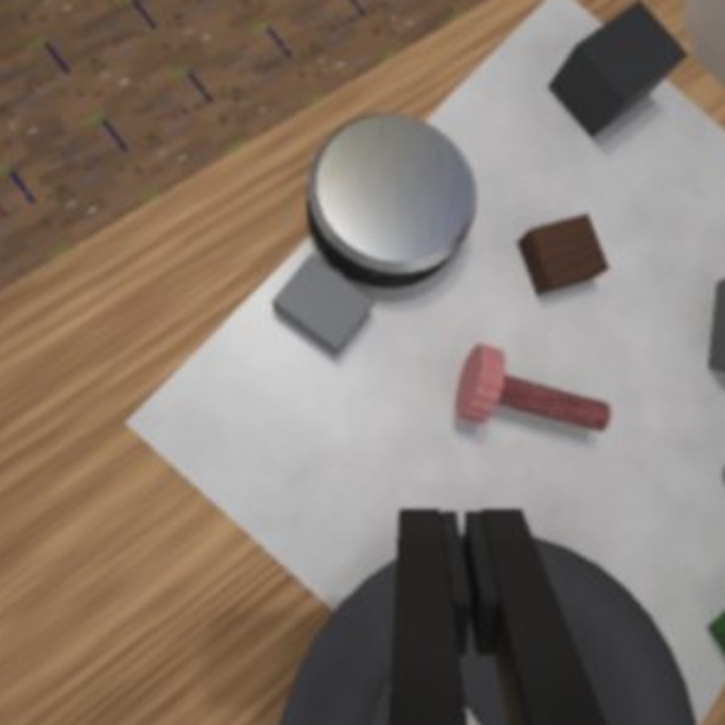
(1) Estimate the depth separation of point column 110, row 205 relative to the bolt at column 541, row 400.
Solution: 0.848 metres
(2) How far apart, point to point, are the block at column 322, row 305 and the can at column 390, row 200?
Solution: 0.061 metres
(3) Give the depth of point column 307, row 363 relative to the camera.
Solution: 0.293 metres
(4) Tell me how far into the scene the can at column 390, row 200 sits, measured from the camera.
Solution: 0.276 metres
(5) What depth would a depth sensor at the camera report for the block at column 322, row 305?
Solution: 0.281 metres
(6) For this image, determine the depth of point column 392, row 332.
Solution: 0.301 metres
(7) Which is more close to camera, point column 658, row 341 or point column 366, row 687?
Solution: point column 366, row 687
